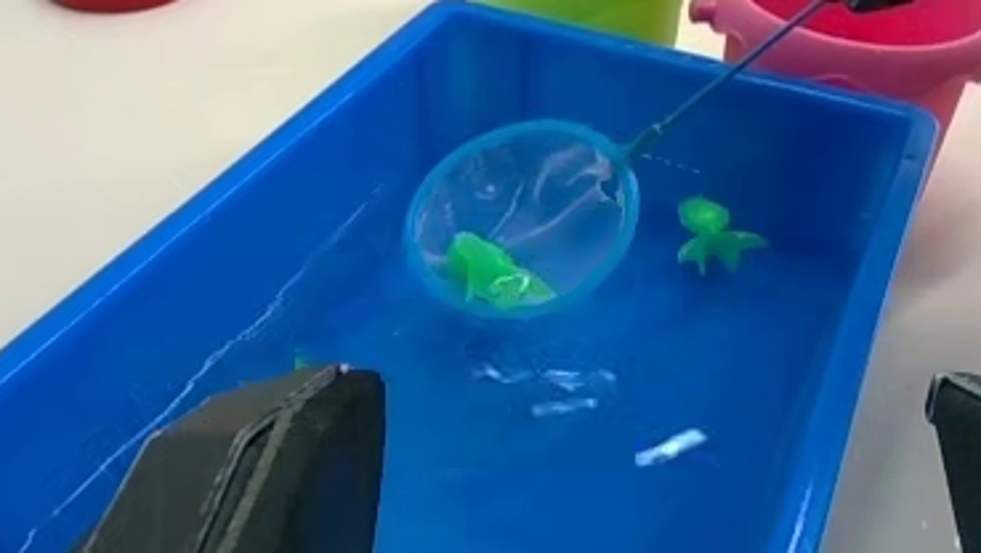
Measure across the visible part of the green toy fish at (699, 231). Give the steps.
True span ≈ 2.9 cm
Opposite edges: (678, 214), (737, 264)
Span in pixels = sqrt((737 - 678)^2 + (264 - 214)^2) = 77 px
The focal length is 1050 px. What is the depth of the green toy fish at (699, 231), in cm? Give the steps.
Depth = focal length * true span / span in pixels = 1050 * 2.9 / 77 = 39.5 cm
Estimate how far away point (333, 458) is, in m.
0.078
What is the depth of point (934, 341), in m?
0.373
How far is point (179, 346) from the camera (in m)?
0.283
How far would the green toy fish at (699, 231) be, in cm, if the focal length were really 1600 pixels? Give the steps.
Depth = focal length * true span / span in pixels = 1600 * 2.9 / 77 = 60.3 cm
